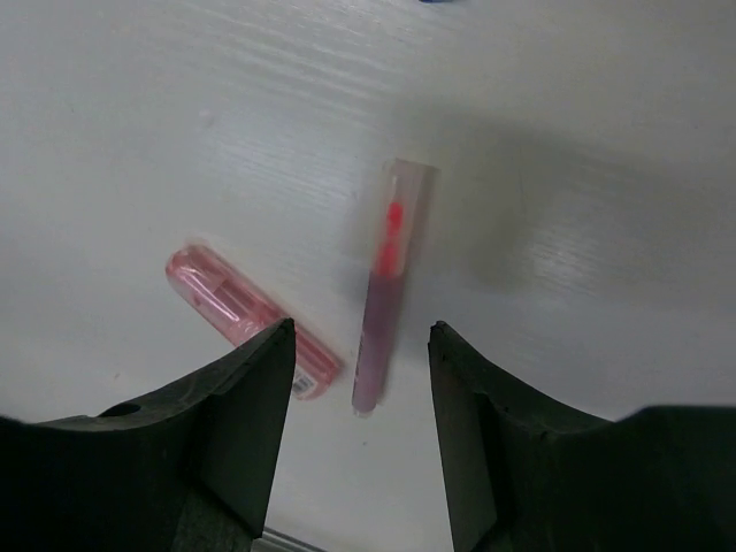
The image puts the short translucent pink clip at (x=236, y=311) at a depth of 18.5 cm.
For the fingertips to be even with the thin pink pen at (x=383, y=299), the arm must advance 1.9 cm.
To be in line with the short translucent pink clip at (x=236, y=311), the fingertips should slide 5.3 cm left.
